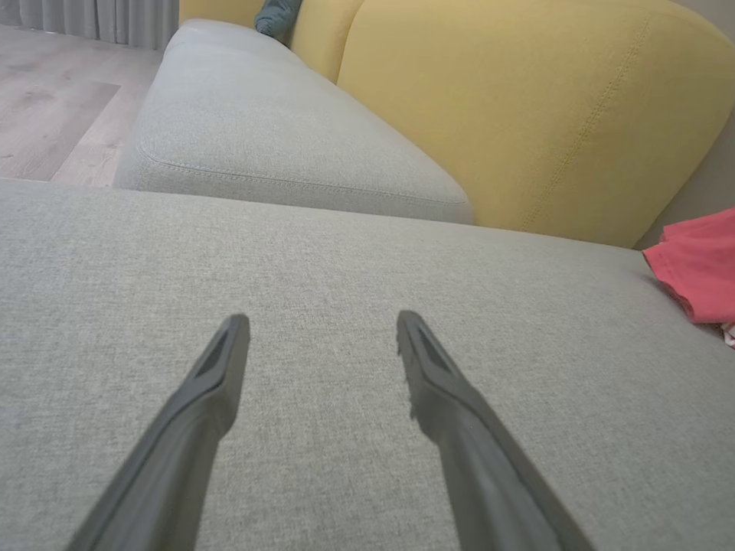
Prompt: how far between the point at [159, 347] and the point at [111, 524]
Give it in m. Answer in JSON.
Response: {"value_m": 0.127}

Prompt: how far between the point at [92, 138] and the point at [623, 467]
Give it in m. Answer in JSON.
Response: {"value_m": 1.580}

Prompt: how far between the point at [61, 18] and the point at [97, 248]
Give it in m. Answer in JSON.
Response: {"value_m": 3.684}

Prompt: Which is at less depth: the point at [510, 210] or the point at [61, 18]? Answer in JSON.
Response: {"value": "point at [510, 210]"}

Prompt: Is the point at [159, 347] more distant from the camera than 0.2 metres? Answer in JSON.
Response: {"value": false}

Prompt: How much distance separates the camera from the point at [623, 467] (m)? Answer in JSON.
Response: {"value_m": 0.190}

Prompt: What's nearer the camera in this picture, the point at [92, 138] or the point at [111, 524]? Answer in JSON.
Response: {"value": "point at [111, 524]"}

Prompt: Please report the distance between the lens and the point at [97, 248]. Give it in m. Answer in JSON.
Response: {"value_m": 0.207}

